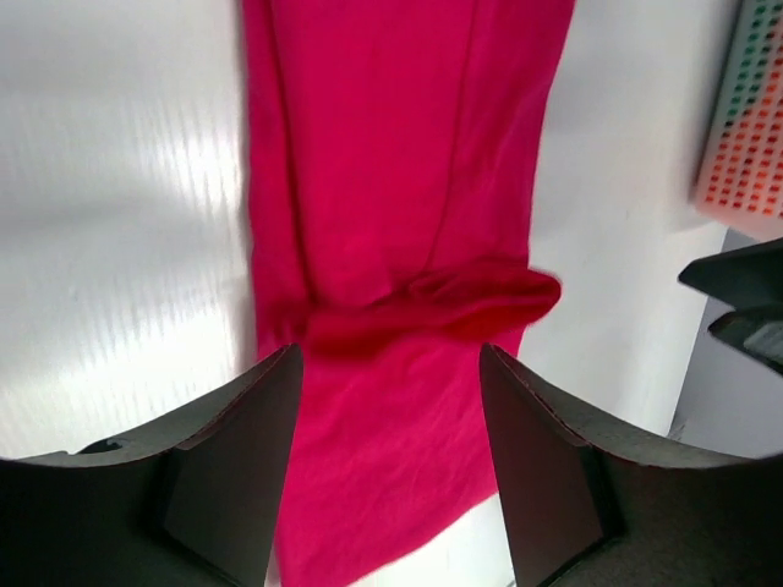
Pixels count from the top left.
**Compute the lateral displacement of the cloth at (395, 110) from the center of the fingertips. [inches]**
right 0.3 inches

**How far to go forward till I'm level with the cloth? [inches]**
4.6 inches

